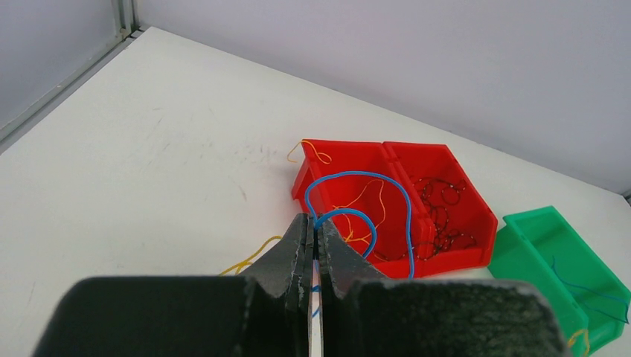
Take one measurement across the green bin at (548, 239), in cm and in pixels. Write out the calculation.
True size ≈ 20.0 cm
Edges: (503, 219), (612, 339)
Size in pixels = √((612 - 503)² + (339 - 219)²) = 162 px
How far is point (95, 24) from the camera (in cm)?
53.2
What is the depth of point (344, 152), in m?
0.420
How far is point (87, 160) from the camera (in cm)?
37.9
